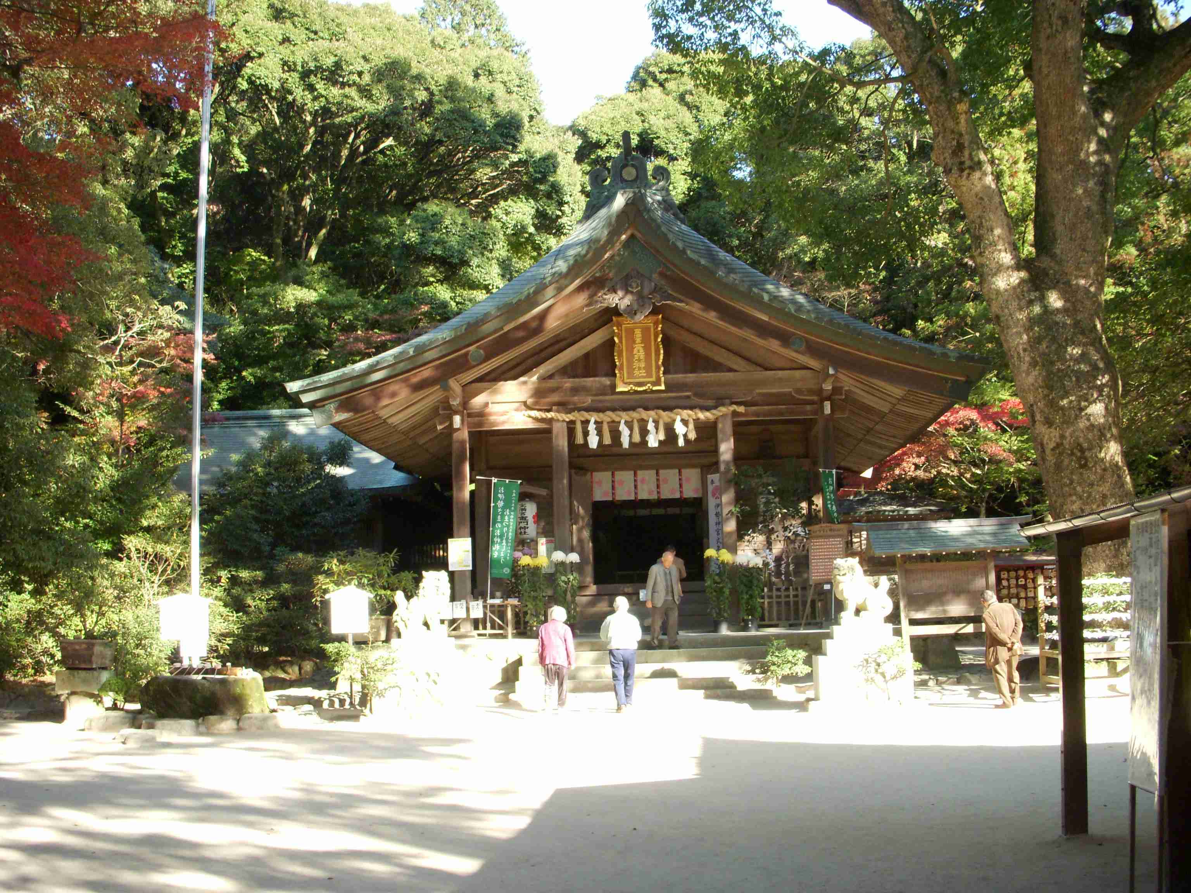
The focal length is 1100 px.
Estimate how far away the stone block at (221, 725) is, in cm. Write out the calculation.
Endpoints: (200, 725), (238, 725)
Real span ~ 39.8 cm
Span in the image = 238 - 200 = 38 px
Depth = focal length * real span / span in the image = 1100 * 39.8 / 38 = 1152.1 cm
